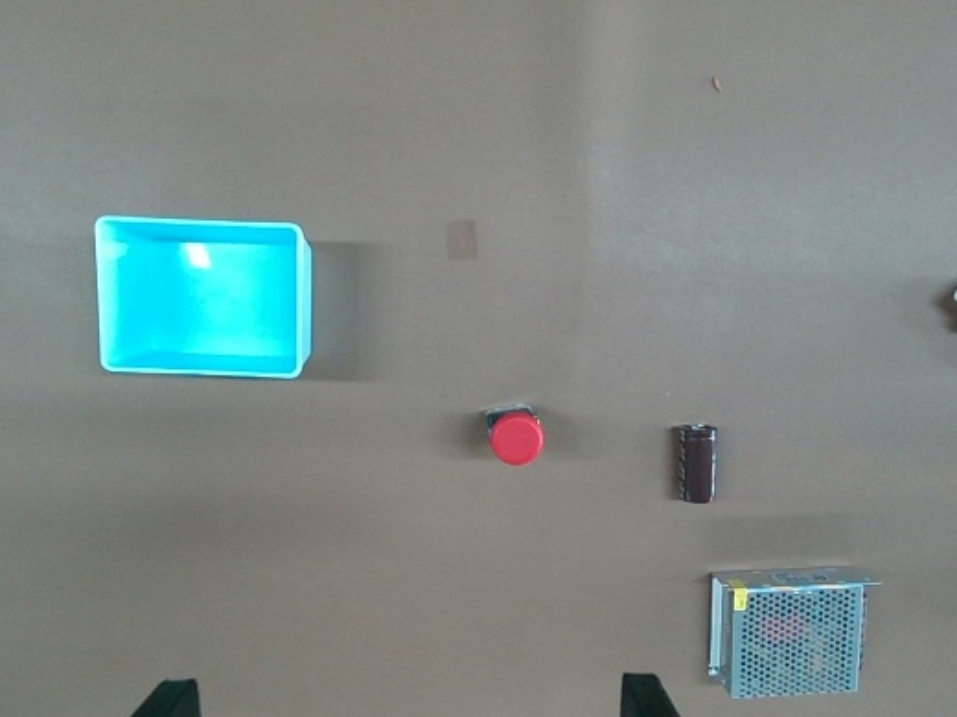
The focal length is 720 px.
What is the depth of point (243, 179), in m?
0.560
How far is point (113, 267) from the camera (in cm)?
51.2
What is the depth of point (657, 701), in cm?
13.5
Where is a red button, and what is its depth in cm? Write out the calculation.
Pixel: (518, 434)
Endpoints: (490, 438), (543, 438)
Apparent size = 543 − 490 = 53 px
Physical size ≈ 3.9 cm
Distance from the camera = focal length × physical size / apparent size = 720 × 3.9 / 53 = 53.0 cm
